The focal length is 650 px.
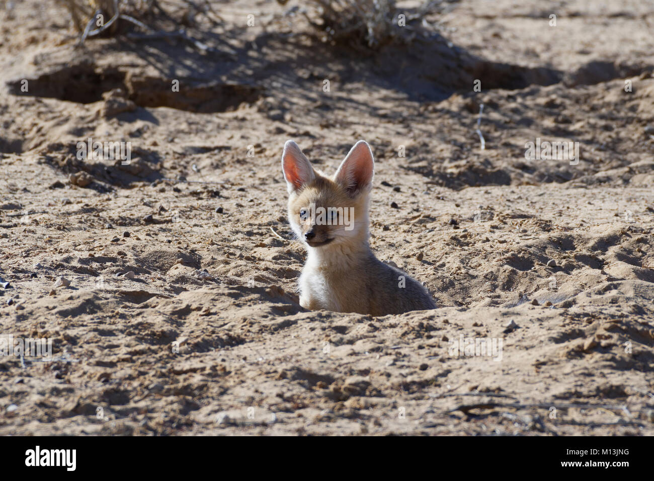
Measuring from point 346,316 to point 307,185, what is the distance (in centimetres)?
145

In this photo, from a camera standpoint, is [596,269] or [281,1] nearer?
[596,269]

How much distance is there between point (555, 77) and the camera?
10.7 m

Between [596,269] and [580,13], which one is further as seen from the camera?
[580,13]

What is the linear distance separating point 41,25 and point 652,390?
11303 millimetres

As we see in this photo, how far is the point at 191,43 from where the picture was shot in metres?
10.5

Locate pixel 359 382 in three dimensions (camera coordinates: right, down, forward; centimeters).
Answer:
(18, 77, 354)

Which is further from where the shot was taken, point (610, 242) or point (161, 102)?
point (161, 102)

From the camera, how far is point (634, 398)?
3.32 m

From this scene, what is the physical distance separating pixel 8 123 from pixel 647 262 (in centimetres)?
792

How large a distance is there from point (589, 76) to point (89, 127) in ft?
25.6

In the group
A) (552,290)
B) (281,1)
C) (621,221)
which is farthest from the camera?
(281,1)

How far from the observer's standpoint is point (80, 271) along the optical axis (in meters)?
5.12

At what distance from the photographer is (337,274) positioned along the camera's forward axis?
202 inches

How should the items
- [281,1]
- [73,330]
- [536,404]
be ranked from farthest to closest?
[281,1] → [73,330] → [536,404]

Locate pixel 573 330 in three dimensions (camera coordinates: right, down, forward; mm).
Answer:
(1503, 551, 3994)

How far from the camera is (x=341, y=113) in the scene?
9656 mm

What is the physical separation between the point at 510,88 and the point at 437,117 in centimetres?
180

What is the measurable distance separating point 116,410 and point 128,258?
8.26 ft

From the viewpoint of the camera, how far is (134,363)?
3.69 metres

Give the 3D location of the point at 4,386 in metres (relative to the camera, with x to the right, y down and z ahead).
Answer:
(-1.65, 0.75, 3.35)

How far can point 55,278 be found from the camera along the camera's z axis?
192 inches
